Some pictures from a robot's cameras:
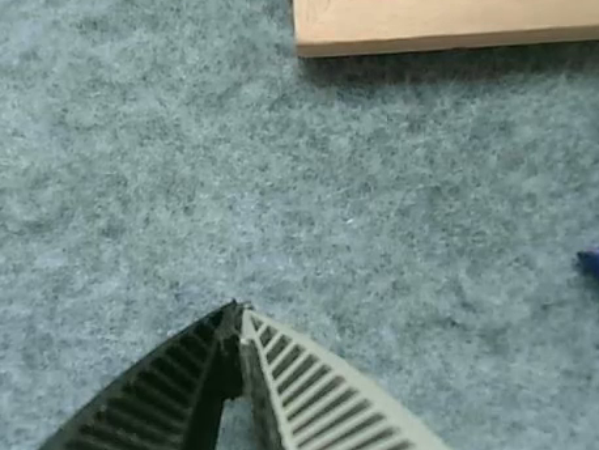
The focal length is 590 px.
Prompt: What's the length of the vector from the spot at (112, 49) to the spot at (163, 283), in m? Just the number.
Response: 0.055

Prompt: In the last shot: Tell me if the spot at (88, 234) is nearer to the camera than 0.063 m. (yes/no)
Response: no

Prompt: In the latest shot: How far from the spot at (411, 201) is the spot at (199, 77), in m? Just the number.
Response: 0.055

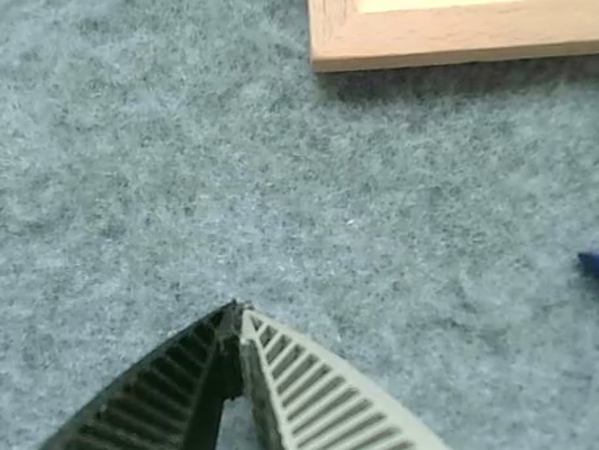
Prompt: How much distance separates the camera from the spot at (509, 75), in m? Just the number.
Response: 0.133

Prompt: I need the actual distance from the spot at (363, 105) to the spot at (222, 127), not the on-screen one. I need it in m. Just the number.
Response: 0.032

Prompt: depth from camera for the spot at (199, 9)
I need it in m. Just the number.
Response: 0.136

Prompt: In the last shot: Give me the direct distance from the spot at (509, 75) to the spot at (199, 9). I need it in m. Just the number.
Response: 0.071

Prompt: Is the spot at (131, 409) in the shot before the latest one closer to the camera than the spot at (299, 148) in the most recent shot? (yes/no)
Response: yes

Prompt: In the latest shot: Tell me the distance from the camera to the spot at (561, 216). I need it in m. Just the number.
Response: 0.130

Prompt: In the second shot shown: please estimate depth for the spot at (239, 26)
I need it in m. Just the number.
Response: 0.136

